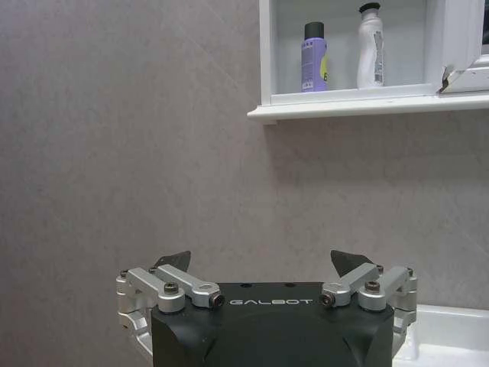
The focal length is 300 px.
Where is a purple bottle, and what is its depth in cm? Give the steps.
Location: (315, 69)
Opposite edges: (314, 22), (314, 91)
Apparent span = 91 - 22 = 69 px
Physical span ≈ 9.9 cm
Depth = focal length · physical span / apparent span = 300 · 9.9 / 69 = 43.0 cm
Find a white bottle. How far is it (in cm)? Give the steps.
Location: (369, 76)
Opposite edges: (361, 45), (383, 45)
Apparent span = 383 - 361 = 22 px
Physical span ≈ 3.0 cm
Depth = focal length · physical span / apparent span = 300 · 3.0 / 22 = 40.9 cm
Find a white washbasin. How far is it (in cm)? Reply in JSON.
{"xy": [448, 336], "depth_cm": 55.6}
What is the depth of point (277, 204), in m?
0.64
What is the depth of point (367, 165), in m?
0.58
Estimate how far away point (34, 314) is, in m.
0.74
